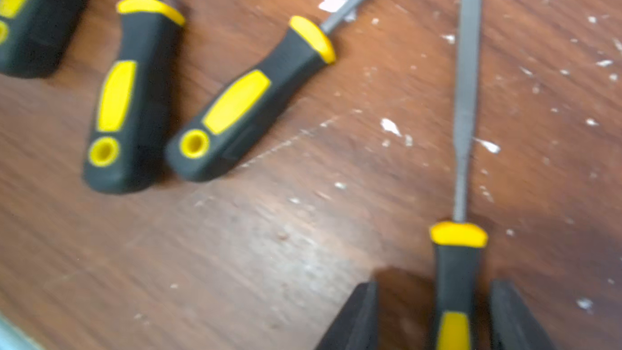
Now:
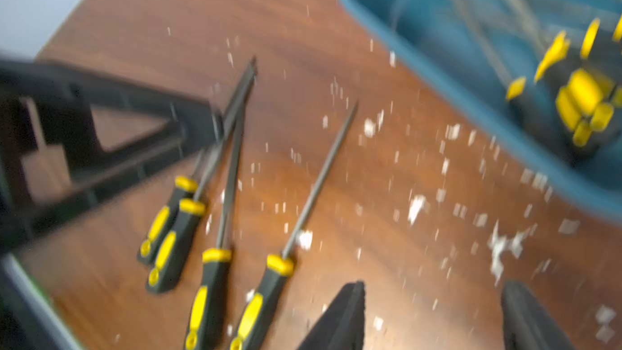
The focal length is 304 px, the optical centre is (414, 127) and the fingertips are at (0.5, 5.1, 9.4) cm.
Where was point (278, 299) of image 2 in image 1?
[293, 98]
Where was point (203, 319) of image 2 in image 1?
[129, 114]
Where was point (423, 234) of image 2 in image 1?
[569, 13]
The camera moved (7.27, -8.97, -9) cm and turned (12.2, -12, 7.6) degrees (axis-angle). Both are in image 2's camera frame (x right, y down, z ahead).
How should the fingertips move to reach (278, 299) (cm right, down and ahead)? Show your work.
Match in image 1: (293, 98)
Lens distortion: small, but non-square pixels can throw off triangulation
Depth ≈ 20.7 cm
Right of the camera ≈ -9.3 cm
Down from the camera ≈ 11.0 cm
From the fingertips = (right, down, depth) - fingertips = (-9.3, 11.0, 20.7) - (0.5, 5.1, 9.4) = (-9.8, 5.9, 11.3) cm
Would the fingertips close on that exact spot? no
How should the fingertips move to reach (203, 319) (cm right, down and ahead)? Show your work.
Match in image 1: (129, 114)
Lens distortion: small, but non-square pixels can throw off triangulation
Depth ≈ 20.1 cm
Right of the camera ≈ -14.1 cm
Down from the camera ≈ 11.9 cm
From the fingertips = (right, down, depth) - fingertips = (-14.1, 11.9, 20.1) - (0.5, 5.1, 9.4) = (-14.6, 6.8, 10.7) cm
Would the fingertips close on that exact spot? no
